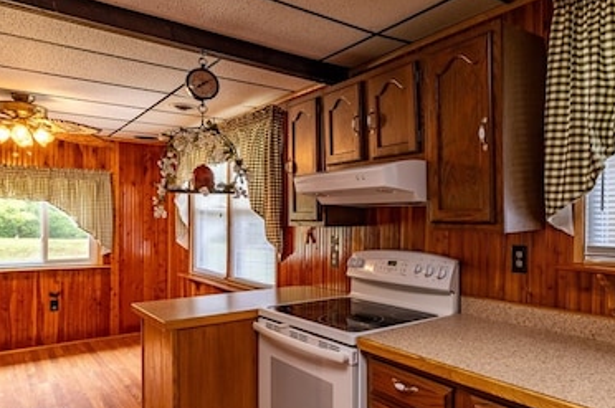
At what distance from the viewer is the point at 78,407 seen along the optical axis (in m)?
3.69

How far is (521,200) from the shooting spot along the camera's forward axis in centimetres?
172

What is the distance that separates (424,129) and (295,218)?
45.6 inches

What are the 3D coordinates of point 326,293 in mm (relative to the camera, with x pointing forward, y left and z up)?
(2947, -135, -556)

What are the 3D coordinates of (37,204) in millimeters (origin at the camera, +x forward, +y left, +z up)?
(5511, 2746, -24)

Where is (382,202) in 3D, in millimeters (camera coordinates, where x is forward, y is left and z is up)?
(2261, -371, 4)

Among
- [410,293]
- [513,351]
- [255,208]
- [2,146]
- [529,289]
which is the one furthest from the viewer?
[2,146]

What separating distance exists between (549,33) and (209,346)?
201 cm

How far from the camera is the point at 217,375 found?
2.35 metres

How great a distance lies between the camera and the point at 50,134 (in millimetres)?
4025

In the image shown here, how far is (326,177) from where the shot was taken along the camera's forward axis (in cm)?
229

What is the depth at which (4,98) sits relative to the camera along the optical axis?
3.92 m

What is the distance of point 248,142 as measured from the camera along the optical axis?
3.84m

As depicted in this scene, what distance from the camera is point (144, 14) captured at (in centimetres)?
232

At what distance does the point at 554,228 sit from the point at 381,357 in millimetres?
860

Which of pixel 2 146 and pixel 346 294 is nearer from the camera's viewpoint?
pixel 346 294

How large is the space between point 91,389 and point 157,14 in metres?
3.08

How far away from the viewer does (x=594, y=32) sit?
1561 mm

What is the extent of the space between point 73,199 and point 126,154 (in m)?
0.74

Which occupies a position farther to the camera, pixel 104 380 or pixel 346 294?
pixel 104 380

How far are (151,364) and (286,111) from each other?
1758mm

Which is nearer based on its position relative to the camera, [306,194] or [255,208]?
[306,194]

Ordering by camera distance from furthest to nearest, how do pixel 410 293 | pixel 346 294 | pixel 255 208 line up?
pixel 255 208
pixel 346 294
pixel 410 293
